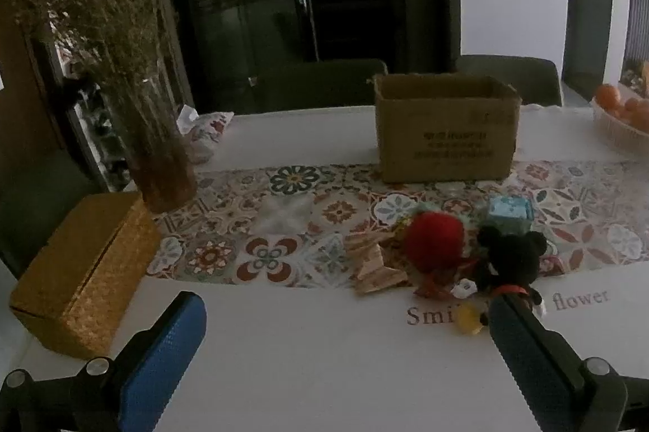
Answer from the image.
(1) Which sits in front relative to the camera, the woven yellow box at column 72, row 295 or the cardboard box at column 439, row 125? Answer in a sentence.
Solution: Pretty sure it's the woven yellow box.
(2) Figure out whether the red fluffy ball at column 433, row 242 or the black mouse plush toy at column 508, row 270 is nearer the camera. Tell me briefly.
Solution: The black mouse plush toy, I think.
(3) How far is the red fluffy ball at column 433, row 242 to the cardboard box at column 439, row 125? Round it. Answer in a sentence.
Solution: My estimate is 21cm.
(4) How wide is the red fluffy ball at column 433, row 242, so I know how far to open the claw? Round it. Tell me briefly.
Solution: Around 7cm, I'd say.
